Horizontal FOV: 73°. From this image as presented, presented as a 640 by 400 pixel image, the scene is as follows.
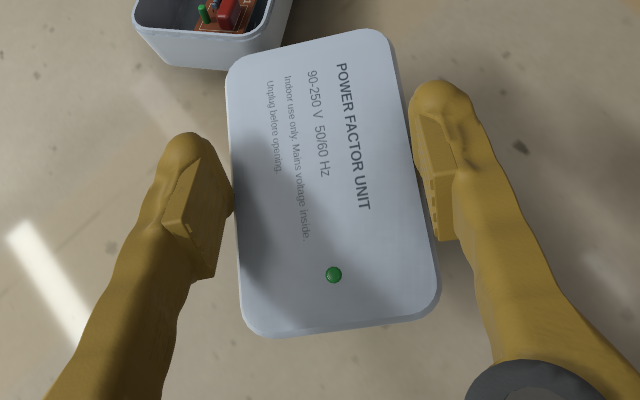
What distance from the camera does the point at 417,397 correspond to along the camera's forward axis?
0.620 feet

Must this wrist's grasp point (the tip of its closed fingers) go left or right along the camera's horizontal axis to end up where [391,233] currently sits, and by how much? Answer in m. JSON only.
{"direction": "right", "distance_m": 0.023}

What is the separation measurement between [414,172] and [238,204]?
5.7 cm

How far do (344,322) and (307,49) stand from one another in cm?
9.2

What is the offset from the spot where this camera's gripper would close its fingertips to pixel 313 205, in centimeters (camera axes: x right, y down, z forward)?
(0.0, 1.7, 0.0)

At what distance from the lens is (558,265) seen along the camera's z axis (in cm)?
18.7

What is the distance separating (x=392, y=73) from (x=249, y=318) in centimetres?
9.0

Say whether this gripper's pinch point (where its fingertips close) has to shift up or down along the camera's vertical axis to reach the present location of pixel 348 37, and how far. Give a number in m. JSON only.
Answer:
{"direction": "up", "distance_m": 0.041}

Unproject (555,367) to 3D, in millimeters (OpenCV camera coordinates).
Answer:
(31, 22, 57)

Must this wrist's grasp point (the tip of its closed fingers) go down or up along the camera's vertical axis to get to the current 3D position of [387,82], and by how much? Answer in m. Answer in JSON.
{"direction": "up", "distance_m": 0.023}

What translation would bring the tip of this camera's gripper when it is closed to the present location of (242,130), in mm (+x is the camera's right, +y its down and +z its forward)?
(-25, -9, 12)

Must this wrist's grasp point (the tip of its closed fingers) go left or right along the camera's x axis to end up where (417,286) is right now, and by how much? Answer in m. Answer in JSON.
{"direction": "right", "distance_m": 0.029}

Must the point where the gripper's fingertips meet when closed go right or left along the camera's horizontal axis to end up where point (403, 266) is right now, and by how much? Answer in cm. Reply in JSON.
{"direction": "right", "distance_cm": 2.6}

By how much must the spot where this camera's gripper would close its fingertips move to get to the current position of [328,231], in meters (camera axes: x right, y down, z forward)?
(0.004, 0.025, -0.003)

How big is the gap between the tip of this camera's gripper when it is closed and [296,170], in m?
0.009

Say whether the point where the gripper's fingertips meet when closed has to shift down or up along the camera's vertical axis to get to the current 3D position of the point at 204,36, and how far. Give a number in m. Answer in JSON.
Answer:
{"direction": "up", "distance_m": 0.052}

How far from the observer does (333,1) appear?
0.726 ft

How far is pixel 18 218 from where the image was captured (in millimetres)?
235

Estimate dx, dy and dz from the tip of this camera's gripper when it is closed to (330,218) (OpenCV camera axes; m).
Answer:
(0.005, 0.021, -0.002)

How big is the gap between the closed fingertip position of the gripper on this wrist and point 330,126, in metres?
0.01
